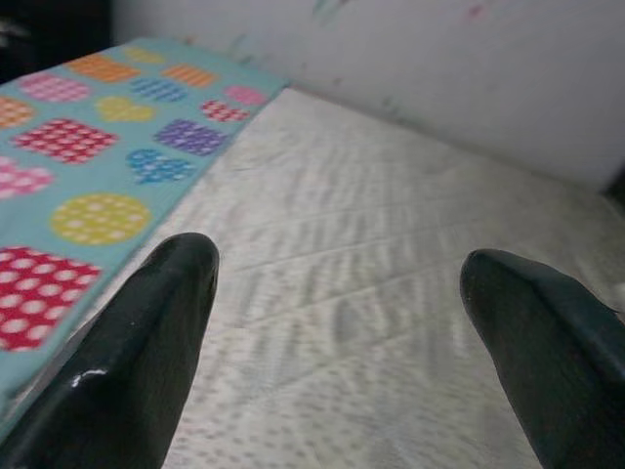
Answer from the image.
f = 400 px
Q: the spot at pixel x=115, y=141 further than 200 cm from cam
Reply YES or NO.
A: NO.
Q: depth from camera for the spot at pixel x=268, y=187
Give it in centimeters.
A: Roughly 82 cm.
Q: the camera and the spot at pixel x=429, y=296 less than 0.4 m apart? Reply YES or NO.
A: NO.
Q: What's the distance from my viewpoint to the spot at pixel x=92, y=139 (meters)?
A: 0.77 m or so.
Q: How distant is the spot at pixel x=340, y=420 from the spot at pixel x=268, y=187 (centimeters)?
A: Around 49 cm, point to point.
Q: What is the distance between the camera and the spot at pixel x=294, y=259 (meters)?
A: 0.66 m or so.
